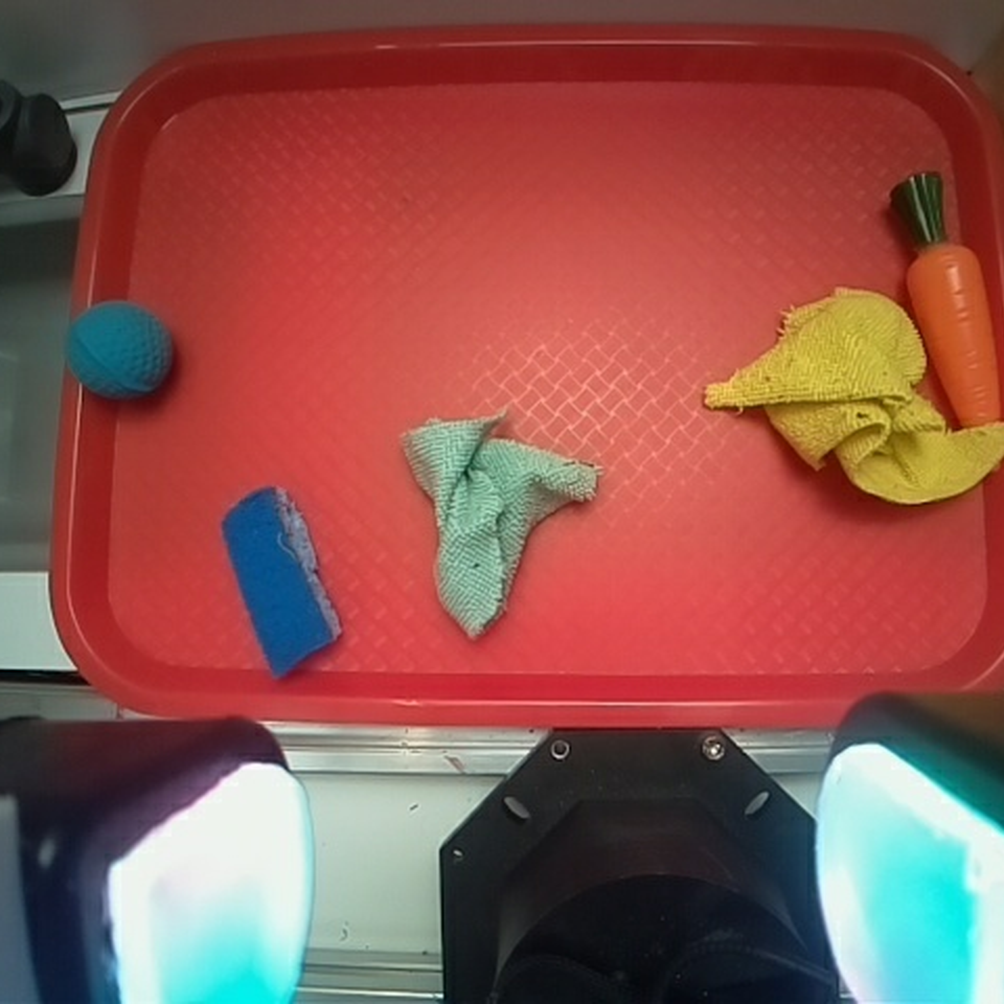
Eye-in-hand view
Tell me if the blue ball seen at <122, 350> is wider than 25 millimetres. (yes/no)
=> Yes.
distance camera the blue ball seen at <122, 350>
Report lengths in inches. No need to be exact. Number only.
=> 11
